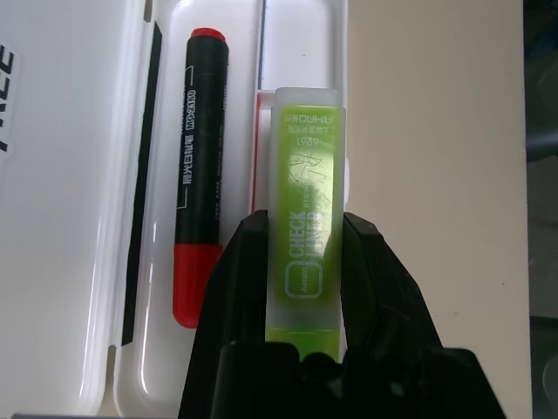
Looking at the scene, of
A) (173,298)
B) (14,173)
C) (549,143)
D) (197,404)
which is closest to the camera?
(197,404)

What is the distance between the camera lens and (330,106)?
11.0 cm

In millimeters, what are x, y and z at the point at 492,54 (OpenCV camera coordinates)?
(98, -72, 156)

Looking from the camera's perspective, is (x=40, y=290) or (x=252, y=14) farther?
(x=252, y=14)

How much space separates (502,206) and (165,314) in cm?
14.8

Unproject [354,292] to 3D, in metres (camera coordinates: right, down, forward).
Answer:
(0.020, 0.022, 0.093)

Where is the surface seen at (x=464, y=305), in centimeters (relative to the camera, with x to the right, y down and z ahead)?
(7.5, 3.8, 13.9)

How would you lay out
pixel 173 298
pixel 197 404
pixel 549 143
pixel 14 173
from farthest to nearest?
1. pixel 549 143
2. pixel 173 298
3. pixel 14 173
4. pixel 197 404

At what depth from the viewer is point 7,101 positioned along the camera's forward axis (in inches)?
4.17

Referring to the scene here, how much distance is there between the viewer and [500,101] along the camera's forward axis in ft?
0.501

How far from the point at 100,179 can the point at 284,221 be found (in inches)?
3.12

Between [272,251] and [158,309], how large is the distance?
2.51 inches

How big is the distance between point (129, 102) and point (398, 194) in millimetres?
121

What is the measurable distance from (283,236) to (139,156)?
78 mm

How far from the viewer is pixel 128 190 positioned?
0.141m

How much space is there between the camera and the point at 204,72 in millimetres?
146

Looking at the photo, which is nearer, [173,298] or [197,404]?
[197,404]

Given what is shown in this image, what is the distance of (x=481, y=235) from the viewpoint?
0.472ft

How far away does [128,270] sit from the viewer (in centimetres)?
13.7

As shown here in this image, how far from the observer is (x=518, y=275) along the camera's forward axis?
14.1 centimetres

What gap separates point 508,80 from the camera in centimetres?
15.4

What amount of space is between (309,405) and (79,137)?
123 mm

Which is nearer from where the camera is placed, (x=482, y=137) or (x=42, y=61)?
(x=42, y=61)
